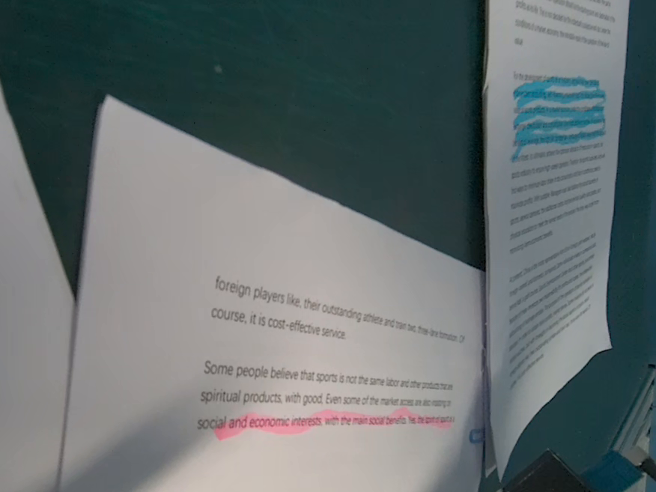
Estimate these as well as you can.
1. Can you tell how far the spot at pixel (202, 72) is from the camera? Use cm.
Somewhere near 11.2 cm.
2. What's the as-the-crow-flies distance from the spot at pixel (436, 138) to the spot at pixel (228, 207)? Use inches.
Just about 3.9 in.
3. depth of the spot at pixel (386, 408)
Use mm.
Approximately 177 mm.
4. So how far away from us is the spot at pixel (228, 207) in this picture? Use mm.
Roughly 118 mm from the viewpoint.
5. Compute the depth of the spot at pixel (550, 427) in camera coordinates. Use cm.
I'd say 32.9 cm.
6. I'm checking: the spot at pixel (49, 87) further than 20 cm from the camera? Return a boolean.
false
